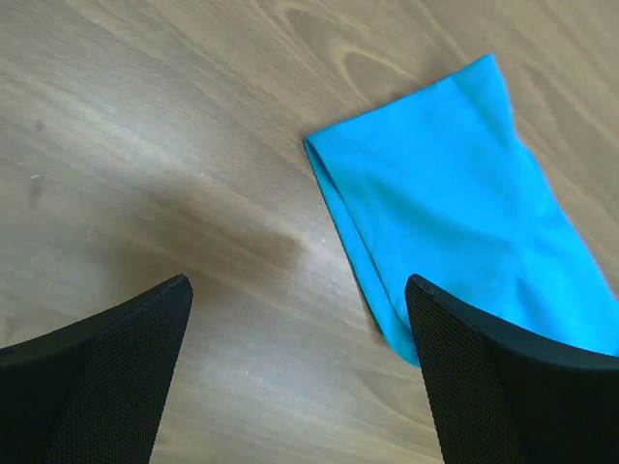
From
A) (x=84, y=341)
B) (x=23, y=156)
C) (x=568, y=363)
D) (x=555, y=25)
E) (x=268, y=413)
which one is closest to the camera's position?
(x=568, y=363)

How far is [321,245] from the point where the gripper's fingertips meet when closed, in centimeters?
5.6

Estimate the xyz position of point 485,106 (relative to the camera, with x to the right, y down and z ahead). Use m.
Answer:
(0.093, -0.070, 0.202)

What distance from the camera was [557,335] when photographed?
0.799 ft

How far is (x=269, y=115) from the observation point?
0.606 feet

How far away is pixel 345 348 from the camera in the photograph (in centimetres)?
21.4

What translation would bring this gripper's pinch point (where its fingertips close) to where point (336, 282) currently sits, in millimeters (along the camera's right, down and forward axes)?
(19, 7, 59)

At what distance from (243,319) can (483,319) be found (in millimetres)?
124

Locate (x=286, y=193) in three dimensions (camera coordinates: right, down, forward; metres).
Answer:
(-0.013, -0.022, 0.192)

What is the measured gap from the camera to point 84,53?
15.4 centimetres

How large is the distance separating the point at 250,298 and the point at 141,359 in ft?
0.28

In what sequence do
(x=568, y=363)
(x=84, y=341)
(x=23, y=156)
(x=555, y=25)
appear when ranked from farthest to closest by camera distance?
(x=555, y=25) → (x=23, y=156) → (x=84, y=341) → (x=568, y=363)

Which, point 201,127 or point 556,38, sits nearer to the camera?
point 201,127

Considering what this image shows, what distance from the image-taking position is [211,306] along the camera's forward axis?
7.25 inches

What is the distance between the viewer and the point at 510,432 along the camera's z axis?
0.07 metres

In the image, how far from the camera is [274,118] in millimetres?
186

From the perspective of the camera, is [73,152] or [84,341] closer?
[84,341]

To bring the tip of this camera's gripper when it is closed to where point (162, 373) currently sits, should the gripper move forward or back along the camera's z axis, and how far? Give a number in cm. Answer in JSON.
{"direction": "back", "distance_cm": 2.8}

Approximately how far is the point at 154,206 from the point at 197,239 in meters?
0.02

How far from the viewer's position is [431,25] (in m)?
0.21

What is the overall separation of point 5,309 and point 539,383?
187 millimetres

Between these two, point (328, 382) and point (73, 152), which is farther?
point (328, 382)

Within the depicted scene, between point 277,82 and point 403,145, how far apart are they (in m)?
0.07

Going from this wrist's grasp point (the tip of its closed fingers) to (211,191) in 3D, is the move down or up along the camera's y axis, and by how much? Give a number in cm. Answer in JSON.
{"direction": "up", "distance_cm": 4.0}

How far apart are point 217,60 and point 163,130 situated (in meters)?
0.04

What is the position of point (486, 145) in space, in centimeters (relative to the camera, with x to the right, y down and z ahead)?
(9.5, -5.0, 20.6)

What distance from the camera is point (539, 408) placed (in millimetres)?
62
